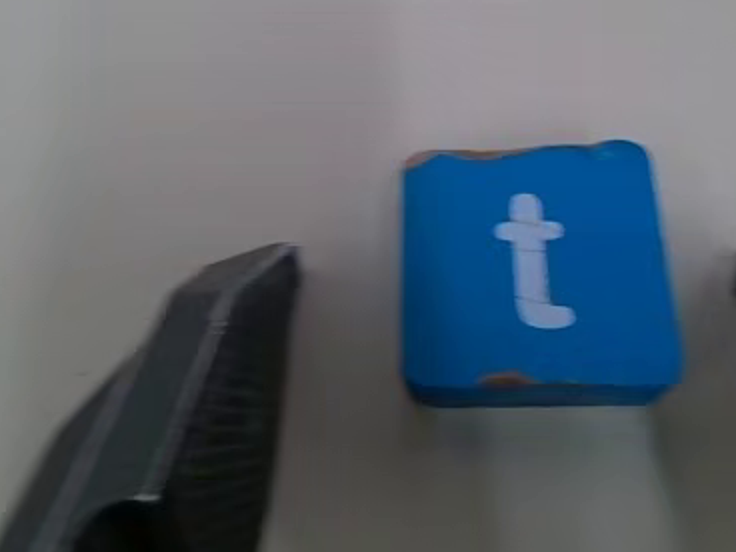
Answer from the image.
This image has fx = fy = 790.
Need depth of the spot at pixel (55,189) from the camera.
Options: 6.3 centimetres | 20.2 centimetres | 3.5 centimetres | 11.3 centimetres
11.3 centimetres
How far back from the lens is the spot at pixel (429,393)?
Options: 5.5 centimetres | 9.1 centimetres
9.1 centimetres
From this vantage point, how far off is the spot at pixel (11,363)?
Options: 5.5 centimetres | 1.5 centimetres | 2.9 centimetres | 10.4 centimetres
10.4 centimetres
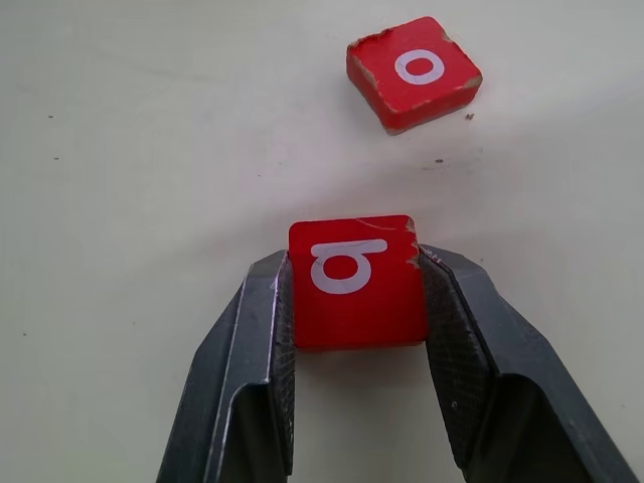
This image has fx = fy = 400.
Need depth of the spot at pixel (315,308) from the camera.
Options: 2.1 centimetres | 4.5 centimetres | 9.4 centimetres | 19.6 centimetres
9.4 centimetres
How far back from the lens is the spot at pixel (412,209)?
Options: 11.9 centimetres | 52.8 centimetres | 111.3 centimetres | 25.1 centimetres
11.9 centimetres
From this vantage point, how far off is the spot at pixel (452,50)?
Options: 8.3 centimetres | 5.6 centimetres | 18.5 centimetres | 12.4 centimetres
12.4 centimetres
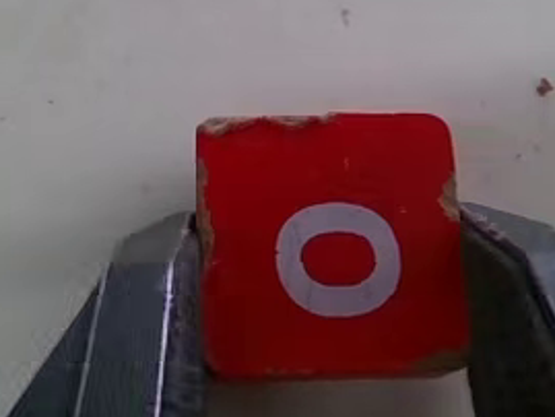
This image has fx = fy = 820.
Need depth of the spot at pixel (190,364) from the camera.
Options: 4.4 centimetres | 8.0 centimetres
8.0 centimetres
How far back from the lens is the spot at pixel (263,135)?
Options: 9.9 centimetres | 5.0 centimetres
9.9 centimetres
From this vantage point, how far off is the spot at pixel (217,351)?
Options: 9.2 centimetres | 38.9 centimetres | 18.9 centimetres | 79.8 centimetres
9.2 centimetres
